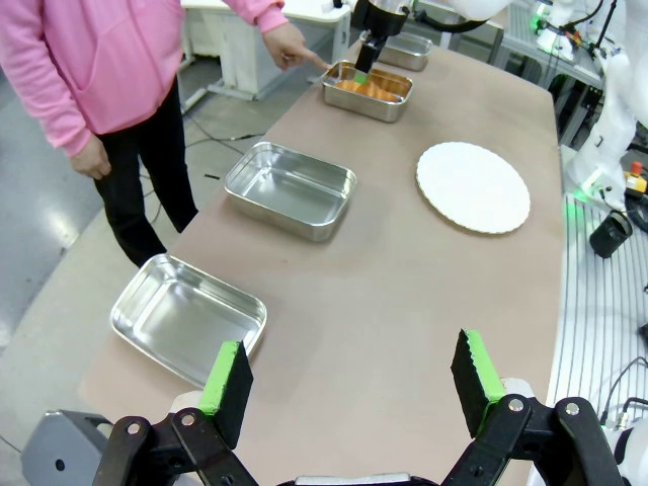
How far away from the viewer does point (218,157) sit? 75.0 in
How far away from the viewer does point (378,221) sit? 22.8 in
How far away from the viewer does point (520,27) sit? 57.6 in
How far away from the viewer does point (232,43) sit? 77.3 in
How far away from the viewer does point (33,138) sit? 78.4 in
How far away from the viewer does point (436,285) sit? 20.4 in
